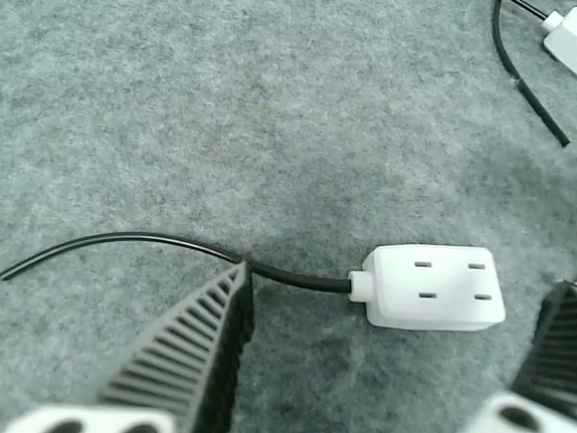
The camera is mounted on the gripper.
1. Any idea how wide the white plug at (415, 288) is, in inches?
~1.3 inches.
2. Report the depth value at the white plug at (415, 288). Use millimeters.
~166 millimeters.
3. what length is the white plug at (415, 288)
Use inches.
~2.2 inches.
